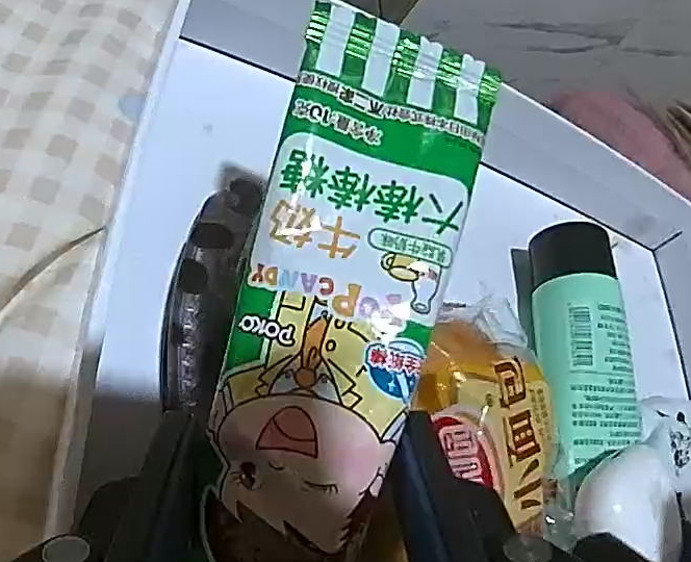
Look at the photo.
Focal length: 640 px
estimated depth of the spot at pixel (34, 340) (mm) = 140
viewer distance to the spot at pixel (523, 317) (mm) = 222
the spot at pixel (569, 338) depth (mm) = 203
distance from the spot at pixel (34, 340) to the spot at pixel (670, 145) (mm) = 789
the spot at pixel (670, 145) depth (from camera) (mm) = 728
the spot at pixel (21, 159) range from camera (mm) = 156
